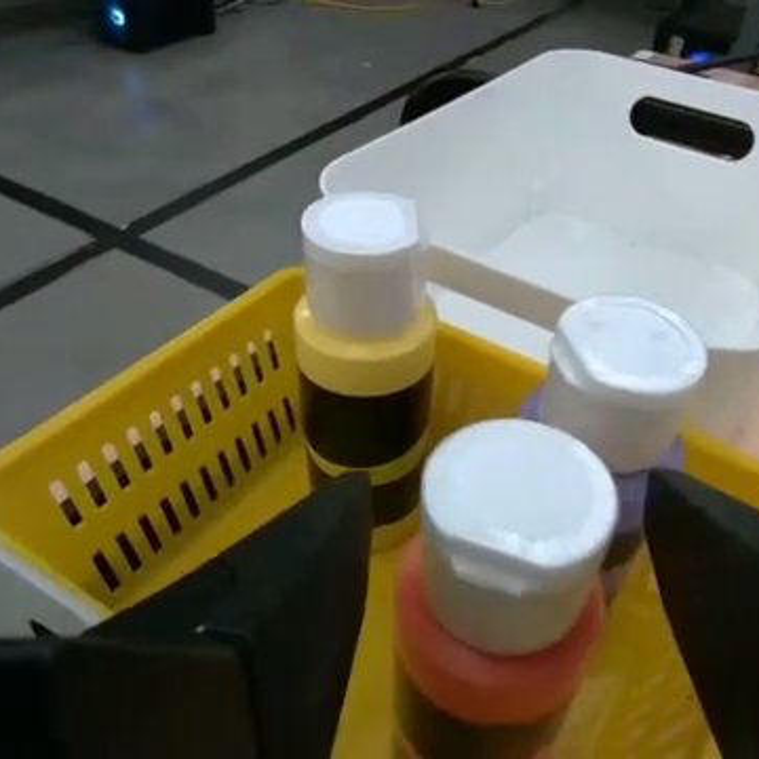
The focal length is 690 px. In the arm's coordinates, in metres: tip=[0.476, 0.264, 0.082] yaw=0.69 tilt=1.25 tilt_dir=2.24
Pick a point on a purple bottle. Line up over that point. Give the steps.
Purple bottle: pixel (629, 351)
Spot straight below the gripper: (520, 505)
Error right in the picture ≈ 0.019 m
Error up in the picture ≈ 0.021 m
Picture right, in the arm's axes = (cos(yaw), sin(yaw)) = (cos(0.69), sin(0.69)) = (0.771, 0.637)
Picture up, in the arm's axes = (-sin(yaw), cos(yaw)) = (-0.637, 0.771)
Move = error right × picture right + error up × picture up = 0.019 × (0.771, 0.637) + 0.021 × (-0.637, 0.771) = (0.001, 0.028) m
Goal = tip + move = (0.476, 0.264) + (0.001, 0.028) = (0.477, 0.292) m
Distance to move = √(0.001² + 0.028²) = 0.028 m
Lined up before moving (within 0.02 m)? 0.028 ≥ 0.02, so no
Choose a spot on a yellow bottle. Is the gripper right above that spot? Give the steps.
Yellow bottle: pixel (365, 323)
Spot straight below the gripper: (520, 505)
Error right in the picture ≈ -0.030 m
Error up in the picture ≈ 0.048 m
Picture right, in the arm's axes = (cos(yaw), sin(yaw)) = (cos(0.69), sin(0.69)) = (0.771, 0.637)
Picture up, in the arm's axes = (-sin(yaw), cos(yaw)) = (-0.637, 0.771)
Move = error right × picture right + error up × picture up = -0.030 × (0.771, 0.637) + 0.048 × (-0.637, 0.771) = (-0.054, 0.018) m
Goal = tip + move = (0.476, 0.264) + (-0.054, 0.018) = (0.422, 0.282) m
Distance to move = √((-0.054)² + 0.018²) = 0.057 m
Lined up (within 0.02 m)? 0.057 ≥ 0.02, so no
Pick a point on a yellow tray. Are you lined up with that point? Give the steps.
Yellow tray: pixel (192, 414)
Spot straight below the gripper: (520, 505)
Error right in the picture ≈ -0.081 m
Error up in the picture ≈ 0.067 m
Picture right, in the arm's axes = (cos(yaw), sin(yaw)) = (cos(0.69), sin(0.69)) = (0.771, 0.637)
Picture up, in the arm's axes = (-sin(yaw), cos(yaw)) = (-0.637, 0.771)
Move = error right × picture right + error up × picture up = -0.081 × (0.771, 0.637) + 0.067 × (-0.637, 0.771) = (-0.105, 0.000) m
Goal = tip + move = (0.476, 0.264) + (-0.105, 0.000) = (0.371, 0.264) m
Distance to move = √((-0.105)² + 0.000²) = 0.105 m
Lined up (within 0.02 m)? 0.105 ≥ 0.02, so no
